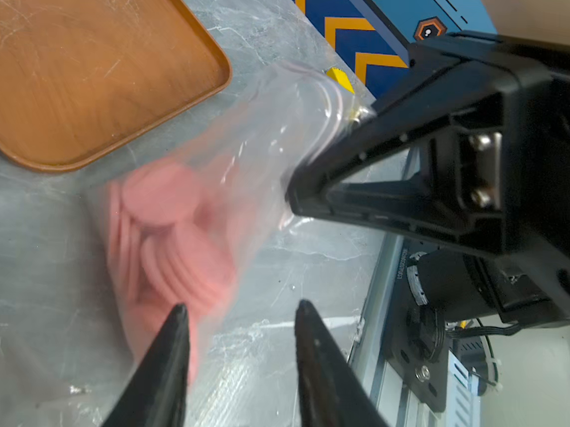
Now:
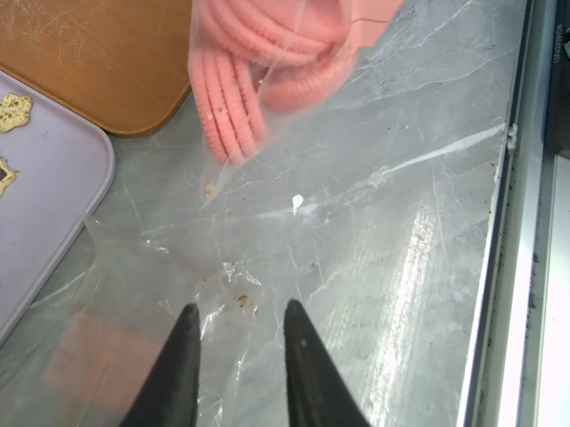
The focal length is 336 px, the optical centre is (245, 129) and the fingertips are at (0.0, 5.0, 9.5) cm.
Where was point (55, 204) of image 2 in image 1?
out of view
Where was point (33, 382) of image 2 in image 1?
out of view
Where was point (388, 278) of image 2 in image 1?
out of view
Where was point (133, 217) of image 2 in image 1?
out of view
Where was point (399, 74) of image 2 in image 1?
[298, 233]
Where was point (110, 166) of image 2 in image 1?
out of view
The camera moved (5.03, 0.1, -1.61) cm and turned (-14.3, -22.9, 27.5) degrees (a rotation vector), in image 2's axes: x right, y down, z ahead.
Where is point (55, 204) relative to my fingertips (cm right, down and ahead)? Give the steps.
Match in image 1: out of view, so can't triangulate
Estimated depth ~ 23.3 cm
Right of the camera ~ -13.2 cm
Down from the camera ~ 4.8 cm
Offset = (right, down, depth) - fingertips = (-13.2, 4.8, 23.3) - (0.0, 5.0, 9.5) = (-13.2, -0.2, 13.8) cm
Between the fingers? no
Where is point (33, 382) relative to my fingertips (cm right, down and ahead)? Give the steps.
Match in image 1: out of view, so can't triangulate
Estimated depth ~ 19.1 cm
Right of the camera ~ -12.1 cm
Down from the camera ~ 13.5 cm
Offset = (right, down, depth) - fingertips = (-12.1, 13.5, 19.1) - (0.0, 5.0, 9.5) = (-12.1, 8.5, 9.6) cm
Between the fingers? no
